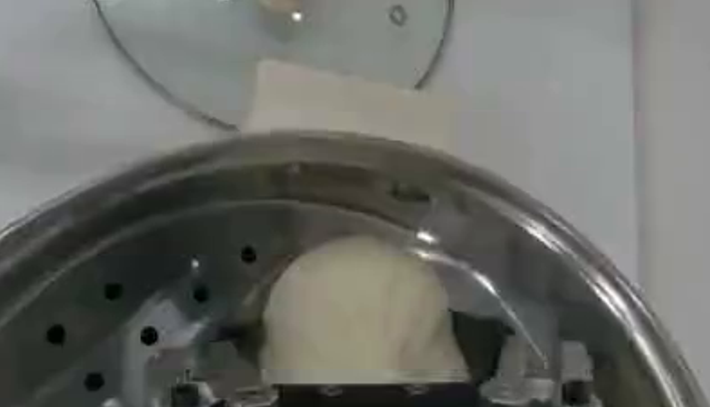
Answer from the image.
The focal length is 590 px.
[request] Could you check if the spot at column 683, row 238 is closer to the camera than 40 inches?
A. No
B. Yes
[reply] B
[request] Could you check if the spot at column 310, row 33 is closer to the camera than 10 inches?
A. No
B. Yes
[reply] A
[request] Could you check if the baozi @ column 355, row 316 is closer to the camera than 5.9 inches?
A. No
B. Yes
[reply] A
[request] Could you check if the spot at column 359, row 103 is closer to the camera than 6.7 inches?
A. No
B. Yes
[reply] A
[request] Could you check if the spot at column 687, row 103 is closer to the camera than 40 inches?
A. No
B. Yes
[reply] B
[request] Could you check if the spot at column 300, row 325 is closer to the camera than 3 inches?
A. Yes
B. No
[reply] B
